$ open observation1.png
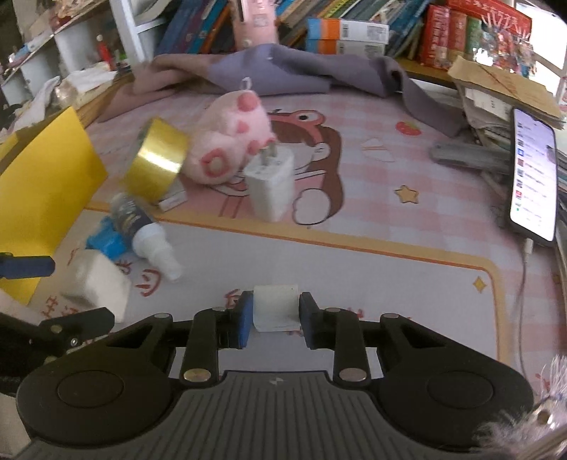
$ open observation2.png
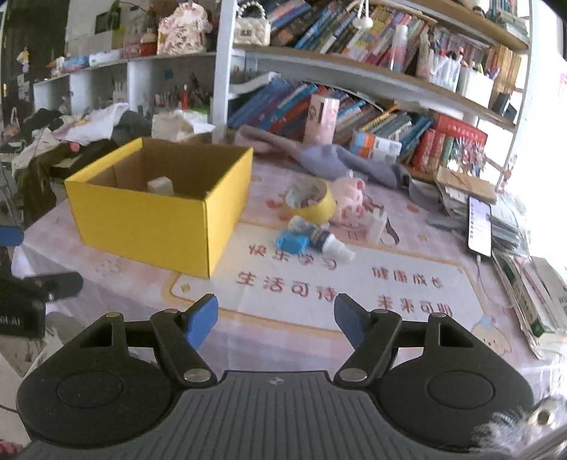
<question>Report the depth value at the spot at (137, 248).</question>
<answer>around 0.329 metres</answer>
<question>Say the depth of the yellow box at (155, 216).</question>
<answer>around 0.290 metres</answer>
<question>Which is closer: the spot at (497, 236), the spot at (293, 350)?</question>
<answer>the spot at (293, 350)</answer>
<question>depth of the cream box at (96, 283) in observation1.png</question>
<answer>around 0.157 metres</answer>
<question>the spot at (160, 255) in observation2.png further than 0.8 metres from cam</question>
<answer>no</answer>
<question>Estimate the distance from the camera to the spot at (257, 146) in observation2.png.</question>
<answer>around 0.672 metres</answer>
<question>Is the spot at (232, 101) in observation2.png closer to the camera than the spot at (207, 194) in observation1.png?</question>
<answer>no</answer>
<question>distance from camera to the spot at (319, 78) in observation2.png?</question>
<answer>around 0.810 metres</answer>
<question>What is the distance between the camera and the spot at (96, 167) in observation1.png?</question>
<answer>around 0.282 metres</answer>
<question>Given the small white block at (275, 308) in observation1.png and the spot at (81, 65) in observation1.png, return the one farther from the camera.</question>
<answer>the spot at (81, 65) in observation1.png</answer>
